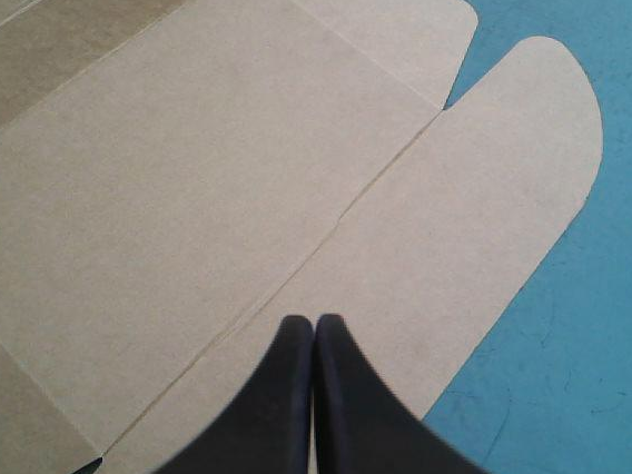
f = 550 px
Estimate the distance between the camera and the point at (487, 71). Roughly 372 mm from the viewpoint.
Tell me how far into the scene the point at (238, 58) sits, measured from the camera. It's about 362 mm away.
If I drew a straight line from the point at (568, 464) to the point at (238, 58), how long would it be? 298 mm or so.
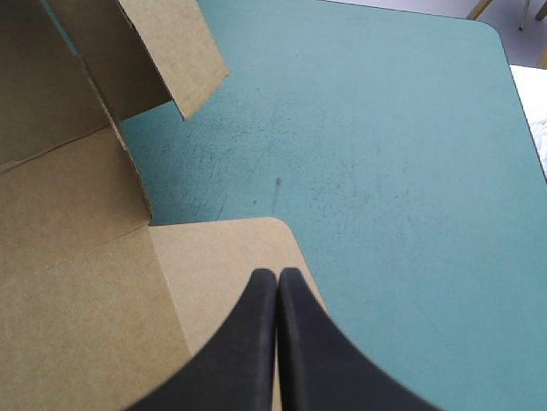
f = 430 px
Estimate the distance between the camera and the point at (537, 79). Roughly 676 mm from the viewpoint.
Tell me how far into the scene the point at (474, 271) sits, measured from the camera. It's about 447 mm away.
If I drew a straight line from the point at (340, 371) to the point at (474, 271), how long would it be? 421 mm or so.
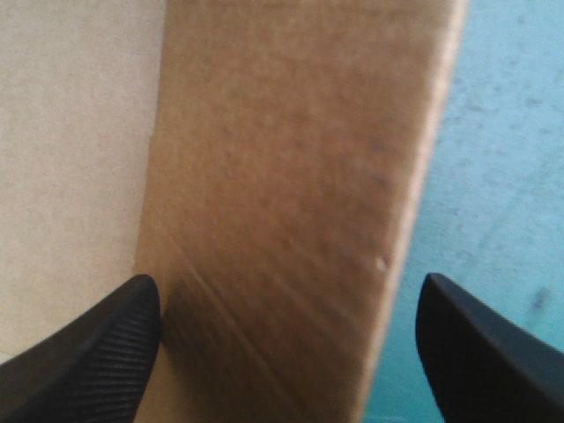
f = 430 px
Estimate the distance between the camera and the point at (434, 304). Roughly 109 mm from the viewpoint.
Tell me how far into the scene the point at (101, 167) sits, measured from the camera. It's about 171 mm away.
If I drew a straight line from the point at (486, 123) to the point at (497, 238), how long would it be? 44 mm or so.
